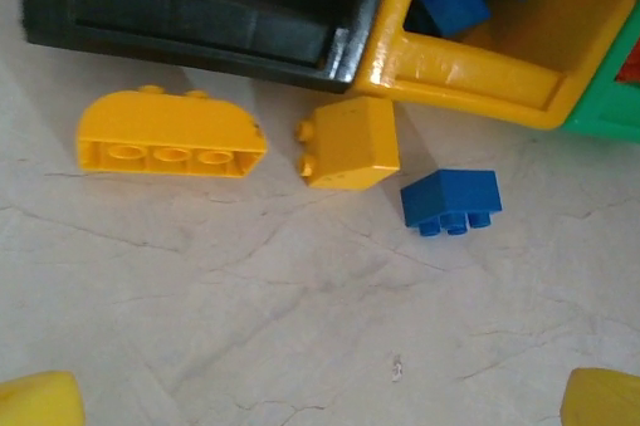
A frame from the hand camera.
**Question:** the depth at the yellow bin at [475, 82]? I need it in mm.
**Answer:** Its depth is about 218 mm.

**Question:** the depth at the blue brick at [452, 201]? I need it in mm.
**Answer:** Its depth is about 209 mm.

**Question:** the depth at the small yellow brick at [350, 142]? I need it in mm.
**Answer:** Its depth is about 202 mm.

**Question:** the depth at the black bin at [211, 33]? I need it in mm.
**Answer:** Its depth is about 177 mm.

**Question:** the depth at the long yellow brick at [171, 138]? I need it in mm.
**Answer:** Its depth is about 166 mm.

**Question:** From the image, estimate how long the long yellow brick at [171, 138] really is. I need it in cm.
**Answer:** It's 6.1 cm long.

